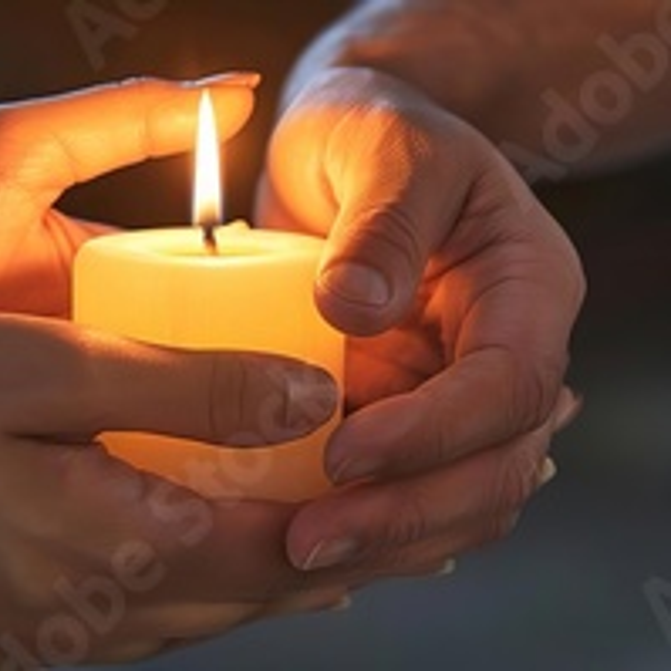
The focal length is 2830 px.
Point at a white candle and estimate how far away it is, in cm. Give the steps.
Pixel: (214, 322)
Opposite edges: (203, 102), (271, 497)
Apparent span = sqrt((271 - 203)^2 + (497 - 102)^2) = 401 px
Real span ≈ 9.5 cm
Depth = focal length * real span / apparent span = 2830 * 9.5 / 401 = 67.0 cm
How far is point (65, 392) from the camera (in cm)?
64.6
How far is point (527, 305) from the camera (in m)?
0.731
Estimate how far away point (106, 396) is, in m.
0.648
